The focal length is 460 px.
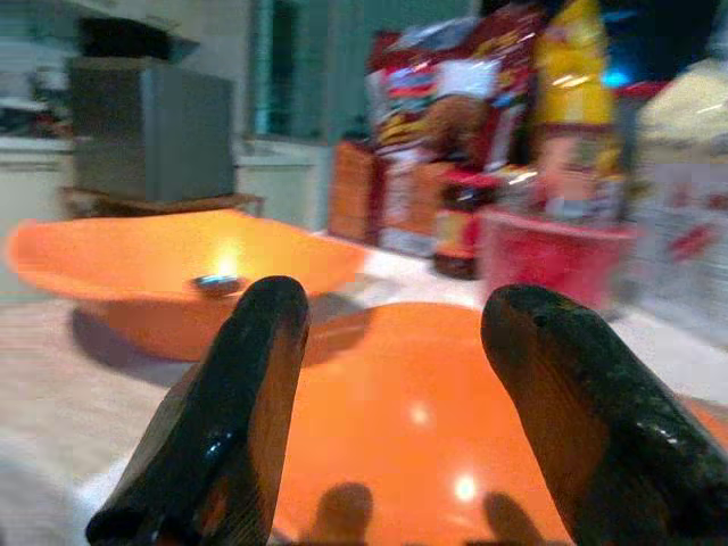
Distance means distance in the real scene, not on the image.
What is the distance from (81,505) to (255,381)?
14.8 cm

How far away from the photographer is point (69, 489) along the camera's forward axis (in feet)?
0.55

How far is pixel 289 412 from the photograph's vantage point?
0.278ft

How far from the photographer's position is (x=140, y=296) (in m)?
0.19

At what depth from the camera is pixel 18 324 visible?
0.932 feet

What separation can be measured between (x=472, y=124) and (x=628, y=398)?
48.5 cm

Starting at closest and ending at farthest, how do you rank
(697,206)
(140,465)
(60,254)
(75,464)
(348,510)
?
(140,465) < (348,510) < (75,464) < (60,254) < (697,206)

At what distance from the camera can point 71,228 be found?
298mm

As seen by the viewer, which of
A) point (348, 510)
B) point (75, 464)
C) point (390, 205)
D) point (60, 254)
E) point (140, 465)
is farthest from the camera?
point (390, 205)

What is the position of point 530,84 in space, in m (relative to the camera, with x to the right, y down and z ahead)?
(0.180, -0.193, 0.495)

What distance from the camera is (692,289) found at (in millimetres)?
392

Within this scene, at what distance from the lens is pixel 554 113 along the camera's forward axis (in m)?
0.48

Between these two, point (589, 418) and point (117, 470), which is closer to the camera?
point (589, 418)

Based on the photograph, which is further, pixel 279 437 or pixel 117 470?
pixel 117 470

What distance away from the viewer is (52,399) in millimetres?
215

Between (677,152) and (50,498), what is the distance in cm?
48.1

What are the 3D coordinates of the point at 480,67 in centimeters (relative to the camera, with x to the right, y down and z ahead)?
(12.3, -20.7, 48.5)

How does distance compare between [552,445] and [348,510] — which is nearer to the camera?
[552,445]

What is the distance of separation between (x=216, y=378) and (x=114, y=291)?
153mm

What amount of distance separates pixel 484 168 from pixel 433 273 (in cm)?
13.0

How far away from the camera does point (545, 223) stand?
0.36 m

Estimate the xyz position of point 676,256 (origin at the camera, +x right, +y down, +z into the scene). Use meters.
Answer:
(0.276, -0.007, 0.405)
